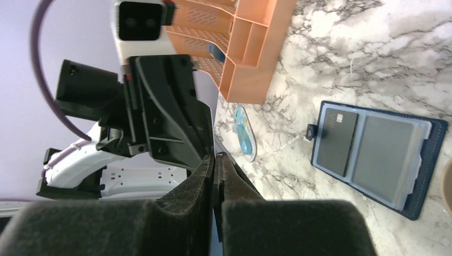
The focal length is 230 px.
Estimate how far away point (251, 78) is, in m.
0.479
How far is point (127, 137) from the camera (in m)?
0.321
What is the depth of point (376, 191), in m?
0.258
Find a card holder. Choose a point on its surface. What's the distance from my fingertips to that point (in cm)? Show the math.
Where the fingertips would meet: pixel (217, 158), depth ≈ 14.9 cm
Card holder: pixel (433, 154), depth ≈ 21.6 cm
Forward = object depth − fingertip depth = 21.6 − 14.9 = 6.7 cm
Right of the fingertips ≈ 20.1 cm
Down from the fingertips ≈ 0.6 cm
Straight-line distance = √(forward² + right² + down²) = √(6.7² + 20.1² + 0.6²) = 21.2 cm
